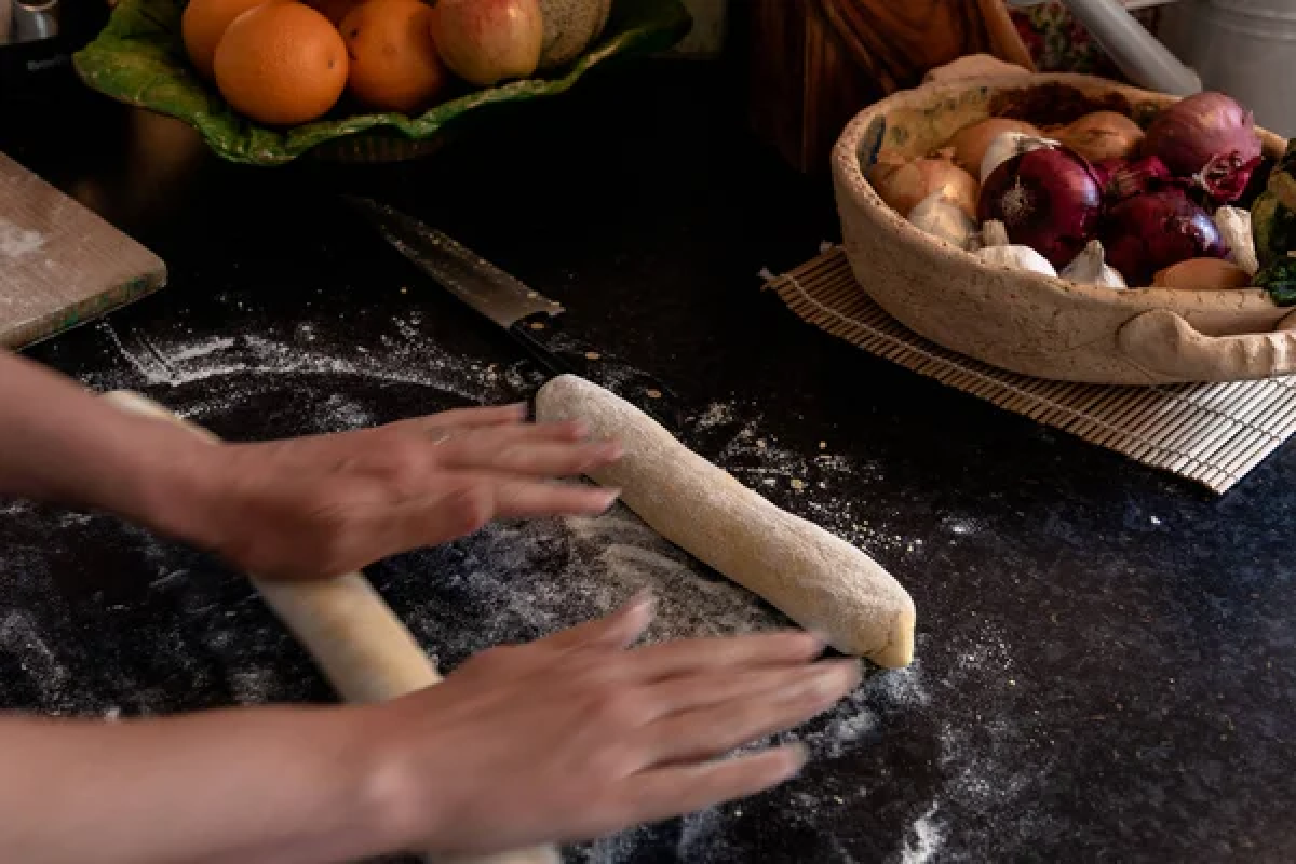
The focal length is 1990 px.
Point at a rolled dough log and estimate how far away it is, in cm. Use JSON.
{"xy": [744, 528], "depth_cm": 89.3}
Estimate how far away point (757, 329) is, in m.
1.10
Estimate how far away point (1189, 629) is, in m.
0.90
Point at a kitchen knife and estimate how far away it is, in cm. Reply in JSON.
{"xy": [515, 309], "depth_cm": 107.7}
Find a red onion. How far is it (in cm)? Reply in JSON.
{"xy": [1158, 234], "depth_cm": 100.8}
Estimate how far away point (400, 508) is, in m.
0.86
